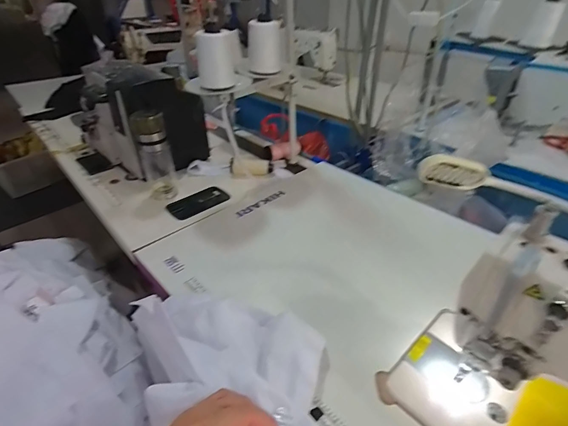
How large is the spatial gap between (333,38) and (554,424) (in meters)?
1.548

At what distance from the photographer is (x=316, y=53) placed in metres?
1.564

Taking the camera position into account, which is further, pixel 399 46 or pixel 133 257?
pixel 399 46

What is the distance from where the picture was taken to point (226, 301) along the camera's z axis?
0.525 m

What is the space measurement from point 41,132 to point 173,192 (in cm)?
74.7

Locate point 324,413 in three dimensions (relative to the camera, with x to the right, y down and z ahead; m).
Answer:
(0.049, 0.242, 0.409)

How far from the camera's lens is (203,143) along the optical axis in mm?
933

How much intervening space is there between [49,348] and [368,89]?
923 mm

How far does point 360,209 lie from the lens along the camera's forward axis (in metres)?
0.710

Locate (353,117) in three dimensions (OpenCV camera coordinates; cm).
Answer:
(20.2, -28.0, 99.6)

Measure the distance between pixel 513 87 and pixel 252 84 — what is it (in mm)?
894

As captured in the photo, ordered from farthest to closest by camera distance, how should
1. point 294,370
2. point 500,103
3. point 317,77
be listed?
1. point 317,77
2. point 500,103
3. point 294,370

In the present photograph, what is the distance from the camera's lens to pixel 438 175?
350 mm

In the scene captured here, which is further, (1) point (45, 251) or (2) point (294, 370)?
(1) point (45, 251)

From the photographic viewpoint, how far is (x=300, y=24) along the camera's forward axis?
166.6 cm

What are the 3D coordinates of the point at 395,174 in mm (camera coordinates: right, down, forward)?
(282, -99, 861)

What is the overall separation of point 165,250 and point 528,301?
56.7cm

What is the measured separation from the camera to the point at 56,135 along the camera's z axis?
45.48 inches

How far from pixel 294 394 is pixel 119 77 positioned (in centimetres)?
80.7

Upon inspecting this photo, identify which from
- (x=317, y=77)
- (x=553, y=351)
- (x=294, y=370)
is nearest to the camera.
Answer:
(x=553, y=351)

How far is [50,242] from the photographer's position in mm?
990

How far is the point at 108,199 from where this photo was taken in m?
0.839

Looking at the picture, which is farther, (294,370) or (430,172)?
(294,370)
